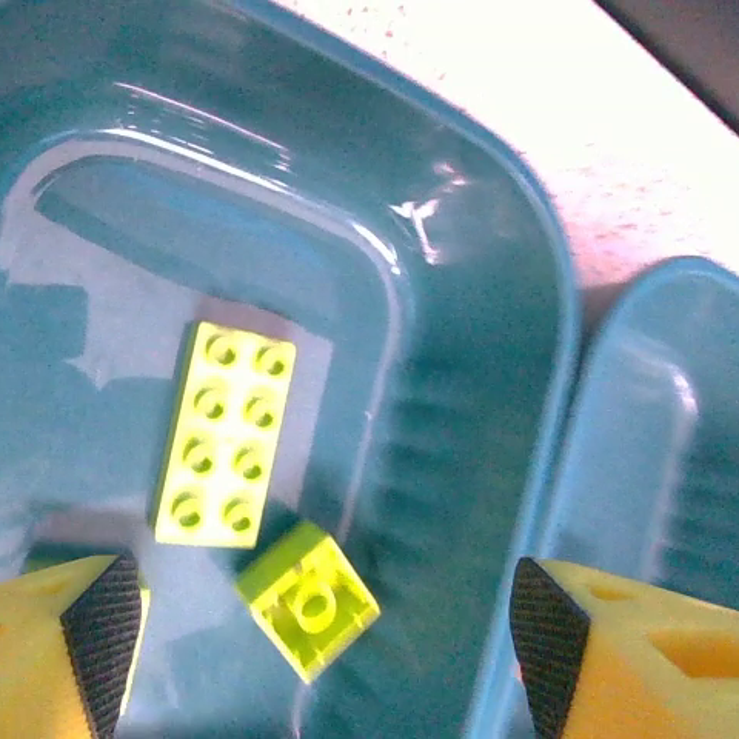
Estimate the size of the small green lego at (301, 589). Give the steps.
True size ≈ 3.8 cm
Opposite edges: (269, 549), (347, 645)
Apparent size = sqrt((347 - 269)^2 + (645 - 549)^2) = 124 px
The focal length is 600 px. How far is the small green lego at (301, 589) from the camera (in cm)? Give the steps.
Distance from the camera = focal length * true size / apparent size = 600 * 3.8 / 124 = 18.4 cm
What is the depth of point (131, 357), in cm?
17.6
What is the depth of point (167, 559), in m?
0.185
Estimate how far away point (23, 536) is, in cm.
16.6
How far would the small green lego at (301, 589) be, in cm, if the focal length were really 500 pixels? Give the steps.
Distance from the camera = focal length * true size / apparent size = 500 * 3.8 / 124 = 15.3 cm
